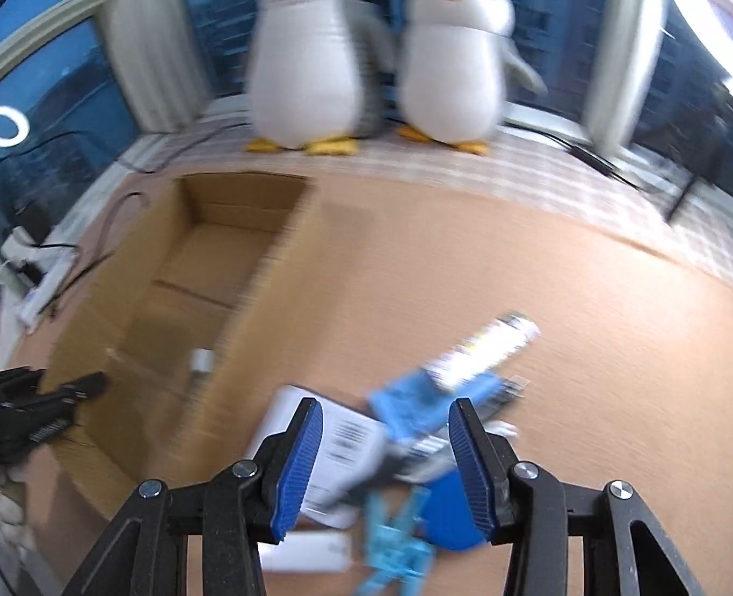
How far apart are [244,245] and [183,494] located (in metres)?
0.251

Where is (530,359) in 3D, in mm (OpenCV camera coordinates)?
(113, 41, 206)

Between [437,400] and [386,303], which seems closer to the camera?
[437,400]

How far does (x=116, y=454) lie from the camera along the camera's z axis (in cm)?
19.1

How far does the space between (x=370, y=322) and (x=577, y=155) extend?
1.142 ft

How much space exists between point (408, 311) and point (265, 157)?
0.965 ft

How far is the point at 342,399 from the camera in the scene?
20.8 cm

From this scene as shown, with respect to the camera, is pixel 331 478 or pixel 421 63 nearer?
pixel 331 478

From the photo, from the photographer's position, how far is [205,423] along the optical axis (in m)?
0.152

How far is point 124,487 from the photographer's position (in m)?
0.177

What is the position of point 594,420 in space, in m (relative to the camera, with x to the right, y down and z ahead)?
(0.154, 0.081, 0.174)

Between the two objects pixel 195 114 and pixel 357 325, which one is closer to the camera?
pixel 357 325

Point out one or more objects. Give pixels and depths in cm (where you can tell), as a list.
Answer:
- ring light (732, 18)
- white tube (491, 351): 19.9 cm
- blue packet (410, 405): 19.6 cm
- white barcoded carton (340, 432): 17.2 cm
- box (254, 324): 18.8 cm

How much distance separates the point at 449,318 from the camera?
0.757ft

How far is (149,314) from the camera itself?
0.862 feet

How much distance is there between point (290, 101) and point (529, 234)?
29.0 centimetres

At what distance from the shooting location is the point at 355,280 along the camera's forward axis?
0.258 metres

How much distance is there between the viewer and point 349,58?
0.296 metres
